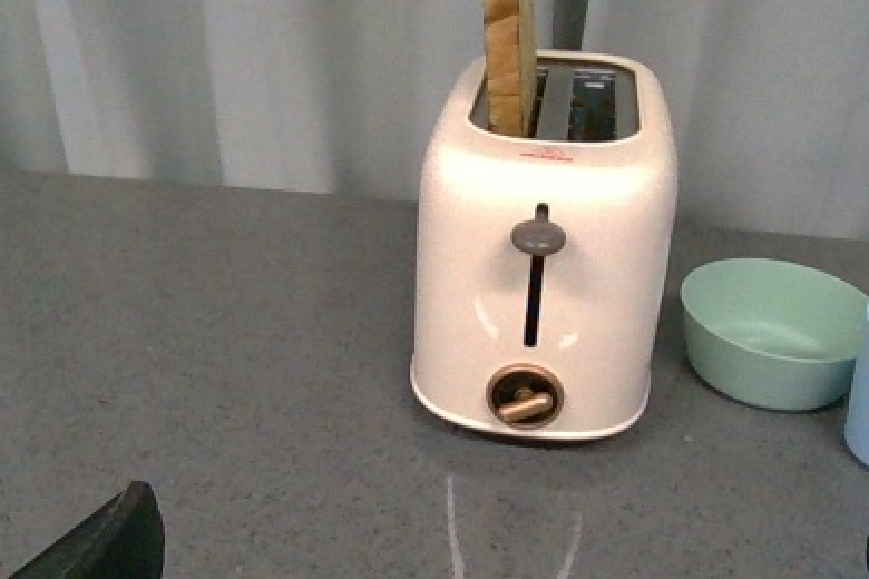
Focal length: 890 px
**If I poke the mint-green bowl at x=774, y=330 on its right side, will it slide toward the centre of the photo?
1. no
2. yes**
2.

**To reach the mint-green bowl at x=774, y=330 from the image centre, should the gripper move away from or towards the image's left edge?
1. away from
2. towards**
1.

